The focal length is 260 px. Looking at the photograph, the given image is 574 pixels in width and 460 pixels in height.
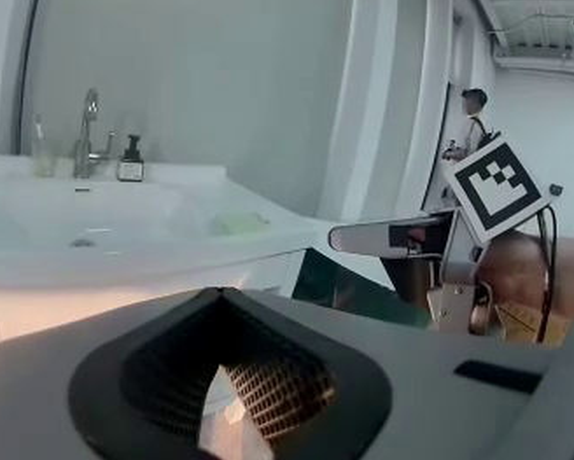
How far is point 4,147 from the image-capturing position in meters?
0.478

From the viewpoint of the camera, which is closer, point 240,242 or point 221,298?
point 221,298

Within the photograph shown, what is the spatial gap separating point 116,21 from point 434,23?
246.1cm

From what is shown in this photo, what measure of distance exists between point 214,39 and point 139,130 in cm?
48.6

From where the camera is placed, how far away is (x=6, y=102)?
42.5cm

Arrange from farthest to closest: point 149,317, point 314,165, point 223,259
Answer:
point 314,165 > point 223,259 > point 149,317

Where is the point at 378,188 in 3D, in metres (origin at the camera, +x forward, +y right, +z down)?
(2.034, 0.703, -0.295)

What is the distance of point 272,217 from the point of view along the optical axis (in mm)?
698

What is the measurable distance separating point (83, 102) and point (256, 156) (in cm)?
78.5

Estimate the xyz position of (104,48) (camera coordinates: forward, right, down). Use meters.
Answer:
(0.599, -0.602, -0.595)

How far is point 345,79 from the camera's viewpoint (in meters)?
1.386

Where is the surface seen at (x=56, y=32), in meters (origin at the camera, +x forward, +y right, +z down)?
(0.473, -0.726, -0.608)

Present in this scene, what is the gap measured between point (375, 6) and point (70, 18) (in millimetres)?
1546

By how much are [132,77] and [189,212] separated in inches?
21.53

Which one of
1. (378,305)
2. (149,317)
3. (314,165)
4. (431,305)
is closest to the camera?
(149,317)

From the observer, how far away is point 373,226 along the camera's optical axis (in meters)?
0.263

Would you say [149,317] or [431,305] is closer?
[149,317]

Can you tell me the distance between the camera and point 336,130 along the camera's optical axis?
1.490 meters

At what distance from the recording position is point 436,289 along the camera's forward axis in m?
0.248

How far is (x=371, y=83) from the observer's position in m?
1.326

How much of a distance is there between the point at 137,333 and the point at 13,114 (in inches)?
38.79

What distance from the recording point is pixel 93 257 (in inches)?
13.32

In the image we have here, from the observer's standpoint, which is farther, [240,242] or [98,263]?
[240,242]
